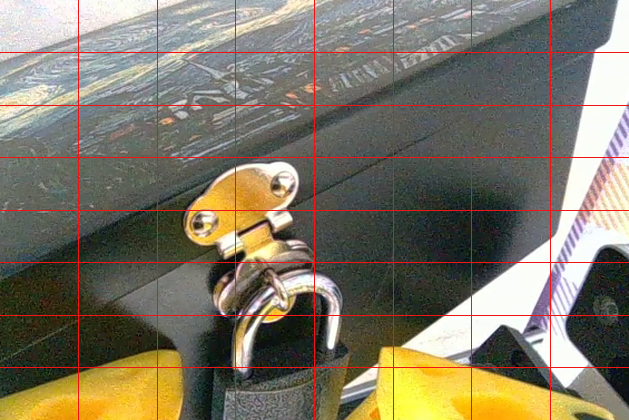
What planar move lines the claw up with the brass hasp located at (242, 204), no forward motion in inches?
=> left by 0.3, up by 1.5
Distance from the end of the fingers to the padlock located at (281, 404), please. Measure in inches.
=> 0.3
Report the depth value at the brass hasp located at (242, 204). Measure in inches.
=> 3.1
